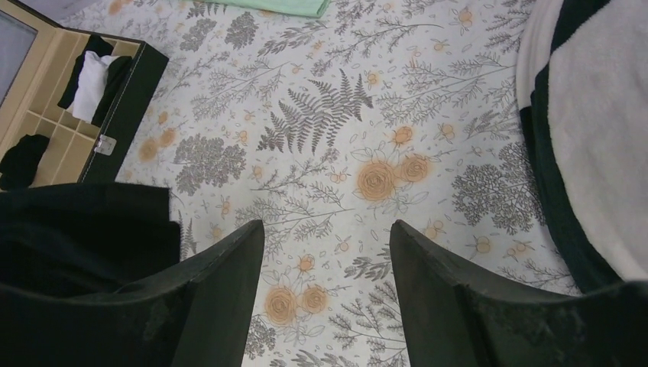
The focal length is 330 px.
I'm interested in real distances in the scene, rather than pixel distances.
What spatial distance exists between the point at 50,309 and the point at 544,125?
25.7 cm

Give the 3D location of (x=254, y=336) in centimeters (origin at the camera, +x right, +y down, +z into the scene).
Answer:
(-8.1, 16.5, 36.6)

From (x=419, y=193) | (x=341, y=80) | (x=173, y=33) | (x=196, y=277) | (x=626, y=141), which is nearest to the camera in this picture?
(x=196, y=277)

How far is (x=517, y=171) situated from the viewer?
0.987 feet

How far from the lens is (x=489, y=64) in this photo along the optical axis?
1.091 ft

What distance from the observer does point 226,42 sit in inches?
19.38

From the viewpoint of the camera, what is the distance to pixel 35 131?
1.850 ft

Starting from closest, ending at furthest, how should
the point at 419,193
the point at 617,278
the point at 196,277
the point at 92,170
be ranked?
1. the point at 196,277
2. the point at 617,278
3. the point at 419,193
4. the point at 92,170

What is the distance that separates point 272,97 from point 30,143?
41.6 cm

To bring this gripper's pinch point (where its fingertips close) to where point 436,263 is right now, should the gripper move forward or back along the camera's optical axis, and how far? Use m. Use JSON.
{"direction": "back", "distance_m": 0.055}

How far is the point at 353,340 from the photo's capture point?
1.063 ft

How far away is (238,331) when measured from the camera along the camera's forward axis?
110 mm

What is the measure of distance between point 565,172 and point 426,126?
16.8 cm

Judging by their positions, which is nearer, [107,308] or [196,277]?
[107,308]

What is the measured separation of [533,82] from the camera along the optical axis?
10.04 inches

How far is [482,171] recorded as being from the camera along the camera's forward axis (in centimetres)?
31.3

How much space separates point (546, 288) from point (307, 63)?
35.4cm

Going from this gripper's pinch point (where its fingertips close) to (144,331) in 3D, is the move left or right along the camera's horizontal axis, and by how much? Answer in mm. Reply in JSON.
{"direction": "left", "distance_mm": 30}

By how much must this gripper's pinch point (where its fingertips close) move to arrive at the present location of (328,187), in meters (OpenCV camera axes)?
(0.003, -0.018, 0.223)

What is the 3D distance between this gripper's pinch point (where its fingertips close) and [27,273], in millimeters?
165

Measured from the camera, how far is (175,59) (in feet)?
1.742

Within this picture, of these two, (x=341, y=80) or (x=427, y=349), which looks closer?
(x=427, y=349)

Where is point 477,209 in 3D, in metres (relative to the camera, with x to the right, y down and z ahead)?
(0.140, 0.020, 0.307)

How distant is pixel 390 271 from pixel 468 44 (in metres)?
0.250

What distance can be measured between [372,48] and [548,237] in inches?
10.69

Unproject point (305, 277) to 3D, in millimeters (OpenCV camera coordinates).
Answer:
(-24, 97, 359)

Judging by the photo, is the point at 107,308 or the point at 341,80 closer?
the point at 107,308
